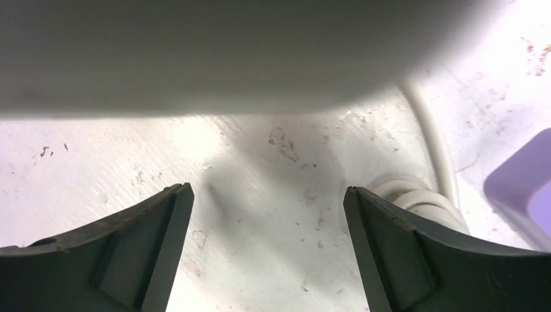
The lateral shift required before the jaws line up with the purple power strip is 12.0 cm right.
